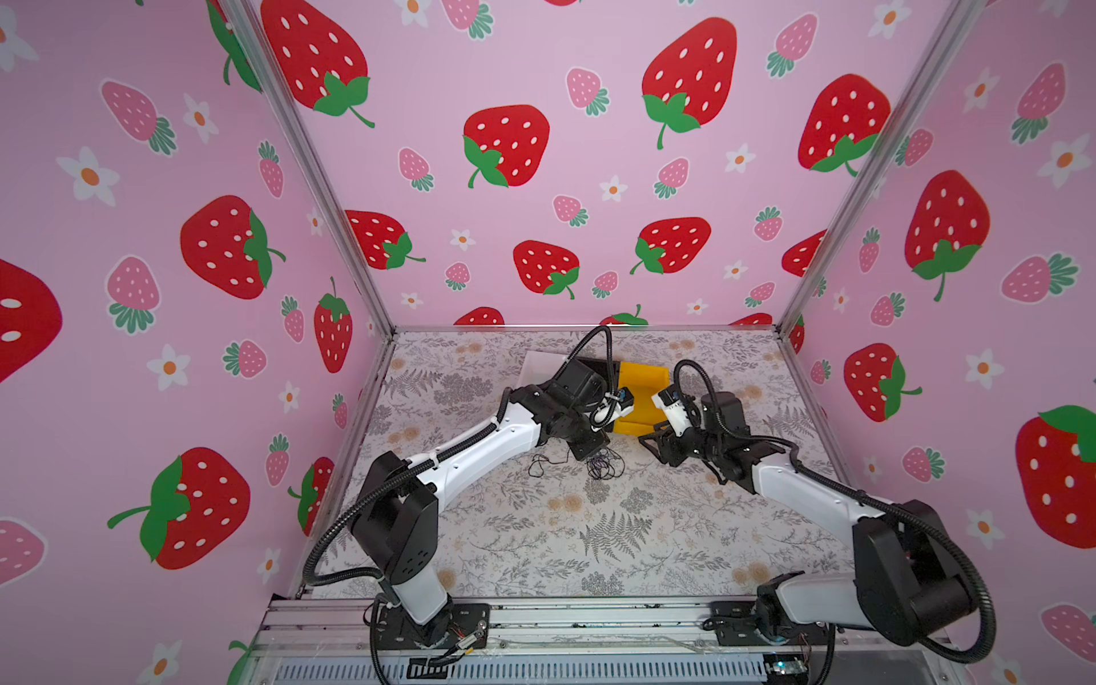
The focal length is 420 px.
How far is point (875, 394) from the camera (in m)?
0.905
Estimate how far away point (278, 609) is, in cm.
78.5
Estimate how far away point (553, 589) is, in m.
0.794
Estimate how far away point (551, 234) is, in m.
1.041
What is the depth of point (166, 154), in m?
0.580
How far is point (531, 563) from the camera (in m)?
0.827
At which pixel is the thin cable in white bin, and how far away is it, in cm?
(535, 469), 95.3 cm
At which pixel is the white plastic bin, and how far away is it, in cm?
(540, 365), 108.4 cm
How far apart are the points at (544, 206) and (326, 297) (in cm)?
55.3
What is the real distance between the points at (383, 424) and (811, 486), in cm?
91.0
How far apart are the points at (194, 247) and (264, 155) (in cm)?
25.4
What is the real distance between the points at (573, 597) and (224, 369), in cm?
72.5
